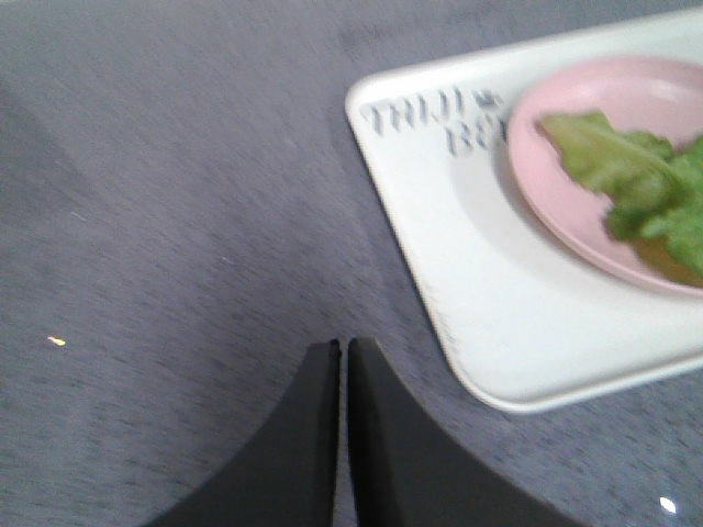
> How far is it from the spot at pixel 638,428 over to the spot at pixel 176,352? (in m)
0.244 metres
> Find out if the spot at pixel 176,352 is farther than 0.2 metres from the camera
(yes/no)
Yes
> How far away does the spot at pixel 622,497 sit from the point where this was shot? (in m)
0.250 metres
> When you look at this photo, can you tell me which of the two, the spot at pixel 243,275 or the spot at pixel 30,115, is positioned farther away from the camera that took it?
The spot at pixel 30,115
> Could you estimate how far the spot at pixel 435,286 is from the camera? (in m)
0.322 metres
